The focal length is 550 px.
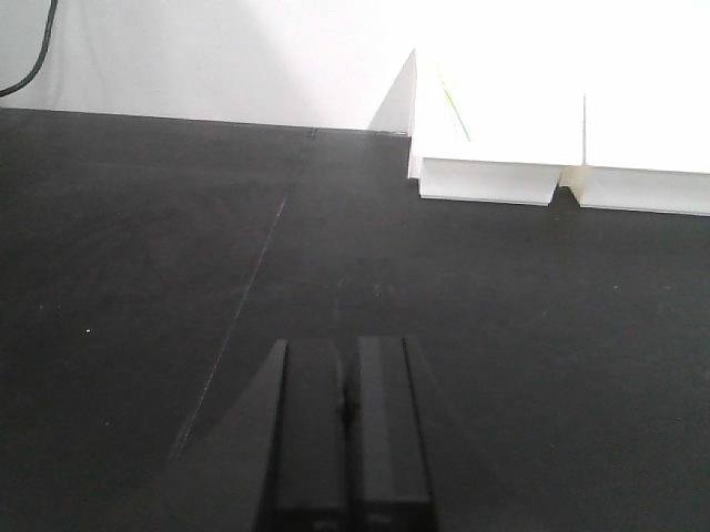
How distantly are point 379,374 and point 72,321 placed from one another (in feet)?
1.129

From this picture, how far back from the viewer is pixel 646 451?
0.299 m

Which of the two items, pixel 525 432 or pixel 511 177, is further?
pixel 511 177

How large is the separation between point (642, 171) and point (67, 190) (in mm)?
555

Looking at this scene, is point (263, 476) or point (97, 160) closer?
point (263, 476)

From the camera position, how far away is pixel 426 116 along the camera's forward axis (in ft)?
1.728

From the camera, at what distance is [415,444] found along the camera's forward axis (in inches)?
3.16

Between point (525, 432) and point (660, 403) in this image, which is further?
point (660, 403)

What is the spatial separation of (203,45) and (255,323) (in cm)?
46.5

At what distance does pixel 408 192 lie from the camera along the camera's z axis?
1.882ft

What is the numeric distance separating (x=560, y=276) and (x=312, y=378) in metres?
0.389

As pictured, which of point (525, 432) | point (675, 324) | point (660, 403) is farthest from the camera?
point (675, 324)

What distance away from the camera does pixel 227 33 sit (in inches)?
27.53

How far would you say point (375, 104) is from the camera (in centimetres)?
72.6

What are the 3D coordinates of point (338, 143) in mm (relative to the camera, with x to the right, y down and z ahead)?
(-6, -126, 690)

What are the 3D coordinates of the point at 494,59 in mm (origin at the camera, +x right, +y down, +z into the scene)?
(185, -227, 678)

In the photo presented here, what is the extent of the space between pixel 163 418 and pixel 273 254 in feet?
0.595

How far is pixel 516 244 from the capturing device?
0.485 m

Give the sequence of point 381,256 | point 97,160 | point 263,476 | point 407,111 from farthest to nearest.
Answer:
point 407,111 → point 97,160 → point 381,256 → point 263,476

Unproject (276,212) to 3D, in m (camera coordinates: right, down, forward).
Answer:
(-0.064, -0.030, 0.527)

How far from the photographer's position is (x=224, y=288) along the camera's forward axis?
41.9 cm

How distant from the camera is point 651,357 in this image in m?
0.364

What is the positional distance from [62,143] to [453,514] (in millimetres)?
711
